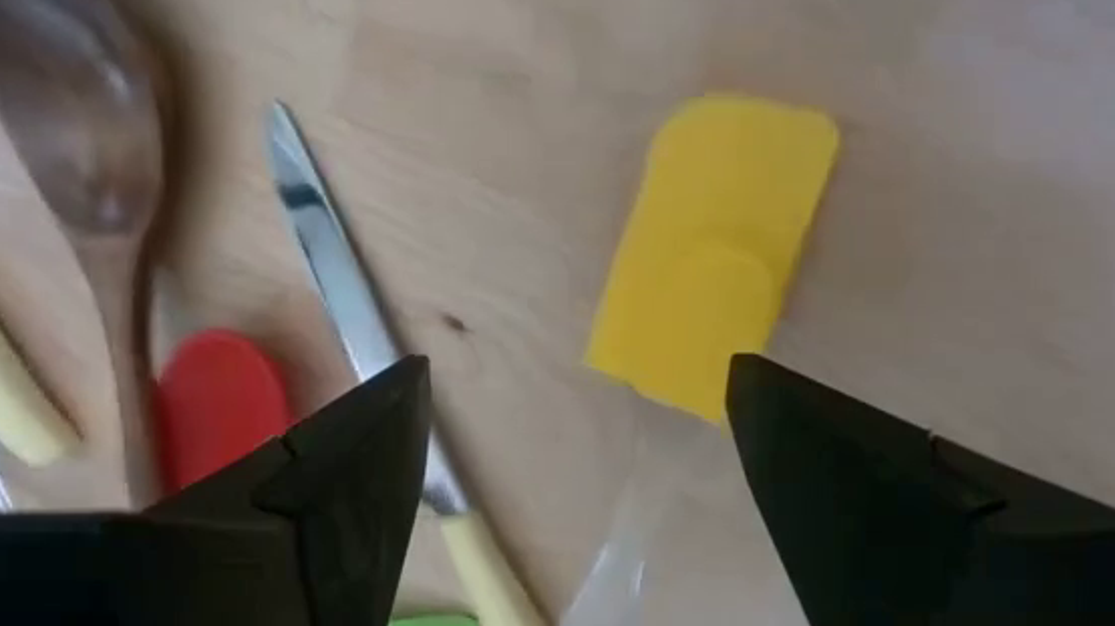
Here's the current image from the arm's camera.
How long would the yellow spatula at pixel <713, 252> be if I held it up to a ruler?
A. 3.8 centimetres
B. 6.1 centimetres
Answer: B
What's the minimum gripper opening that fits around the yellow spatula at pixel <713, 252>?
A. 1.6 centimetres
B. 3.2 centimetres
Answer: B
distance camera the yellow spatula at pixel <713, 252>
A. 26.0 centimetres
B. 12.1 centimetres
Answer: B
